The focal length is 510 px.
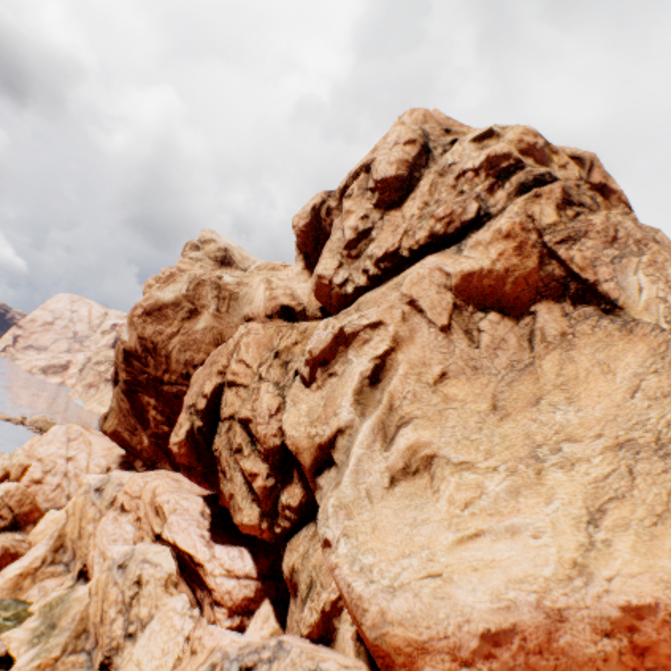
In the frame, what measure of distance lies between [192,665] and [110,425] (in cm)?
2441

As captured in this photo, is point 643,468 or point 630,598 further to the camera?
point 643,468

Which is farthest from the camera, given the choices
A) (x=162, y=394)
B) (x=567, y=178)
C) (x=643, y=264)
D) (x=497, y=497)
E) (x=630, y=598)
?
(x=162, y=394)

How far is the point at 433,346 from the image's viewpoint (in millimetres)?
18260

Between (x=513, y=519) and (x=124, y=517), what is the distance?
972 inches

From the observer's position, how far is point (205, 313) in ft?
103

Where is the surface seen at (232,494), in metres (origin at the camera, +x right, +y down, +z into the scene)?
(-4.19, 6.34, 19.97)

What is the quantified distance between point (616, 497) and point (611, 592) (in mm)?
2865

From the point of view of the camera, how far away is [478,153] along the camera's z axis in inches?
870

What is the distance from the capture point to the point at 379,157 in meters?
22.7

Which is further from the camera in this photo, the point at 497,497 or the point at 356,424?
the point at 356,424

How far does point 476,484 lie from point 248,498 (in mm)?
9135

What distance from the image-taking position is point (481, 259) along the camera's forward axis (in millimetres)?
19652

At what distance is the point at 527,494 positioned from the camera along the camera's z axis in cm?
1408

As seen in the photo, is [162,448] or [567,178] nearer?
[567,178]

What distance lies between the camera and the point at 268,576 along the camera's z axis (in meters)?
22.7

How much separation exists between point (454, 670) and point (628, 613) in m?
3.95

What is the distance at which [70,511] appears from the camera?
36.2 m

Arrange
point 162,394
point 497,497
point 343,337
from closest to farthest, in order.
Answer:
point 497,497 → point 343,337 → point 162,394

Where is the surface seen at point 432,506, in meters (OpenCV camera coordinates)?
(2.46, 4.50, 13.80)

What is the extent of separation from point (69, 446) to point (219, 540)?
2668 cm

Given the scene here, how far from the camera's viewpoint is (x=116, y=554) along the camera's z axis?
27669mm

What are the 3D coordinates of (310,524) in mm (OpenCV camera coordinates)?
(-1015, 6953, 18782)
